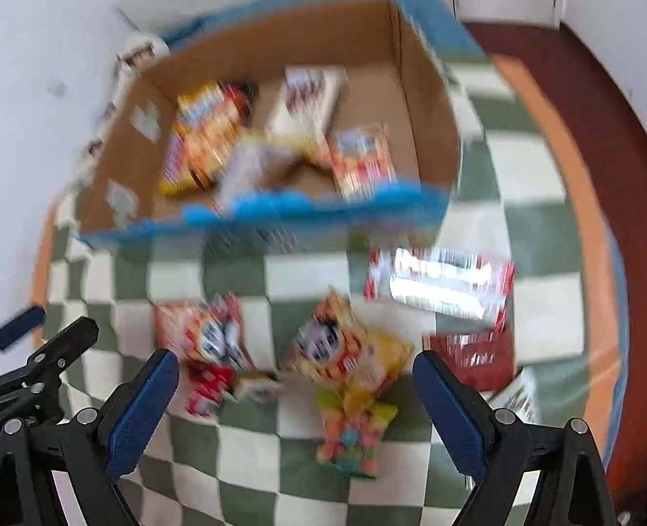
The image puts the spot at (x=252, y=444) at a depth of 286 mm.
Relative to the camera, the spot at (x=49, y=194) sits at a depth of 799 mm.
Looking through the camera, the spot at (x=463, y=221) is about 267 mm away.
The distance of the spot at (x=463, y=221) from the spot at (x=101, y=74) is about 1651 mm.
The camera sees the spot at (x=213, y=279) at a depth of 318 mm.
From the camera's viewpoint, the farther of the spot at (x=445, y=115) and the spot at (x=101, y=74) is the spot at (x=101, y=74).
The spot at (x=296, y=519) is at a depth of 252 mm.
